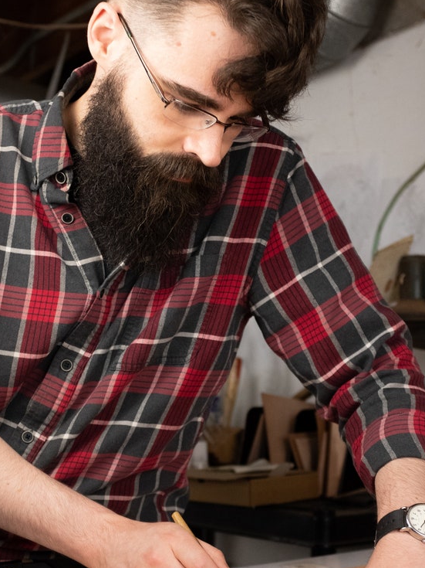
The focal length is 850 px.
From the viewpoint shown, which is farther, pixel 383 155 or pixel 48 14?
pixel 48 14

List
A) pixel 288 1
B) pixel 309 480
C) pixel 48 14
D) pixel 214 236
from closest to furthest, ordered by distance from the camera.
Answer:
pixel 288 1 < pixel 214 236 < pixel 309 480 < pixel 48 14

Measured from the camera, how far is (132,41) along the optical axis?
1208 mm

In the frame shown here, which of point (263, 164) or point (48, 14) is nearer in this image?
point (263, 164)

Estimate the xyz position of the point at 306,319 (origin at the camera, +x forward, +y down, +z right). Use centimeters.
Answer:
(140, 6, 15)

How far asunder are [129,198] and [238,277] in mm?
243

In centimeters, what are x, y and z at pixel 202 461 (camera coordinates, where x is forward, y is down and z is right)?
(262, 55, -3)

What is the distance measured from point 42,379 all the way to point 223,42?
0.53 m

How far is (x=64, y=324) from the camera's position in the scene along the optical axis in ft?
3.98

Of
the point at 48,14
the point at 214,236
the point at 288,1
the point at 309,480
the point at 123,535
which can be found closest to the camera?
the point at 123,535

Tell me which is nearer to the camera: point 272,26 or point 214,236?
point 272,26

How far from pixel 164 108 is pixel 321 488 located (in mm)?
1454

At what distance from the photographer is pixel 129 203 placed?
1248mm

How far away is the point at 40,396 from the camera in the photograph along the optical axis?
3.99 feet

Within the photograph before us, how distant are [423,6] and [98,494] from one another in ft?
6.21

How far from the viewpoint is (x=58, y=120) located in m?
1.29

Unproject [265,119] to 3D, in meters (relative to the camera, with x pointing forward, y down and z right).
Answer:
(1.25, -0.24, 0.08)

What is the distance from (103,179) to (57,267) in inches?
5.8

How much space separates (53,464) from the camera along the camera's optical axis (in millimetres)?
1230

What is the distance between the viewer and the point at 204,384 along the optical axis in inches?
53.2

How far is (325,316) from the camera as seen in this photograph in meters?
1.38

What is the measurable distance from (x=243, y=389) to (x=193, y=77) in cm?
200

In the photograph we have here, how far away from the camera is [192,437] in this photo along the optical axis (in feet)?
4.54
